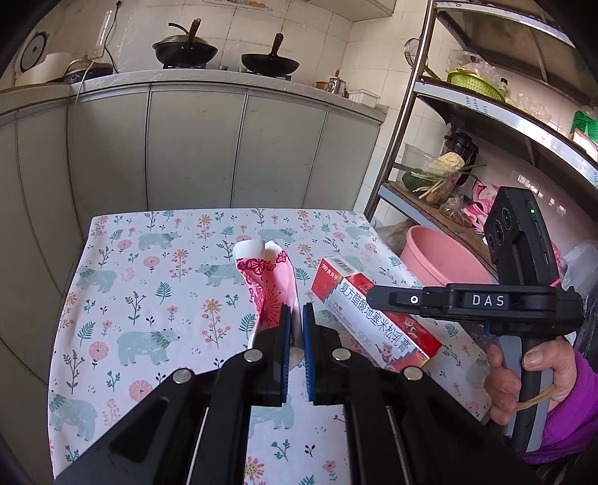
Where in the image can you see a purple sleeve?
(572,411)

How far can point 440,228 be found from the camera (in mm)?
560

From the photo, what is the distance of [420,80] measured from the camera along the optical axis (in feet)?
1.636

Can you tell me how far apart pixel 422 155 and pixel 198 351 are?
2.380ft

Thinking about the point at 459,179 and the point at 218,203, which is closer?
the point at 459,179

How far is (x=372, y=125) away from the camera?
43.37 inches

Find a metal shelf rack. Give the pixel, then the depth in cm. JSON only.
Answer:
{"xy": [396, 149], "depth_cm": 66.3}

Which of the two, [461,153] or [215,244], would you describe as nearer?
[215,244]

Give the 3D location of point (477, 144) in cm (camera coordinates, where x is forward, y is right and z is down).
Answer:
(67.4, 76.4, -46.5)

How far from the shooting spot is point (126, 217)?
0.954 feet

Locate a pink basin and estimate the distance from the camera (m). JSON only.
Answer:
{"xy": [441, 257], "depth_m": 0.491}

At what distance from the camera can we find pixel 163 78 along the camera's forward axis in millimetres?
556

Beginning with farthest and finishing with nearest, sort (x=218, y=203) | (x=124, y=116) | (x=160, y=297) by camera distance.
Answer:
(x=218, y=203) → (x=124, y=116) → (x=160, y=297)

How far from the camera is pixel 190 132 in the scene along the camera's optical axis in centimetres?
75.9

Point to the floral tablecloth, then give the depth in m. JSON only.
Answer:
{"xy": [150, 299], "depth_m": 0.212}

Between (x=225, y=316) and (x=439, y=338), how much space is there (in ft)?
0.909

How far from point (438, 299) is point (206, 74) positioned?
3.188 feet

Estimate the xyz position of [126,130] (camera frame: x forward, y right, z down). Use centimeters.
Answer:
(61.2, -66.3, -48.2)

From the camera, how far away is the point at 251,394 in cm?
6.7

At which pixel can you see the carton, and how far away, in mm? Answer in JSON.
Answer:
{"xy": [355, 299], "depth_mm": 190}

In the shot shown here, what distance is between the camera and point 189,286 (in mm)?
243

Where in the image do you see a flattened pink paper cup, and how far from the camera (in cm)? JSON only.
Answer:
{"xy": [265, 276], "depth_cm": 14.6}

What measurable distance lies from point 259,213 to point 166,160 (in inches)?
27.16
